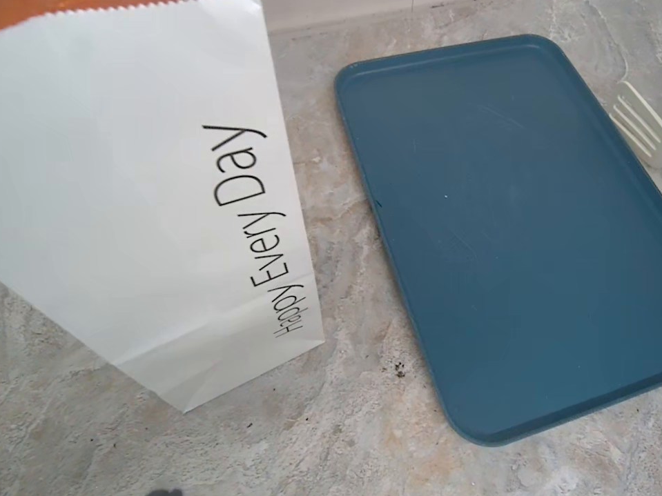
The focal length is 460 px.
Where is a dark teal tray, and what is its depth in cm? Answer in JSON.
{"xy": [567, 301], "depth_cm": 39.4}
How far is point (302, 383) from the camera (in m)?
0.35
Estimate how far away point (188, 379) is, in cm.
29.5
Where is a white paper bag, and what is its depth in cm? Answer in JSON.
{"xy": [79, 143], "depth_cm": 14.2}
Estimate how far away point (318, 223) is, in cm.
41.6
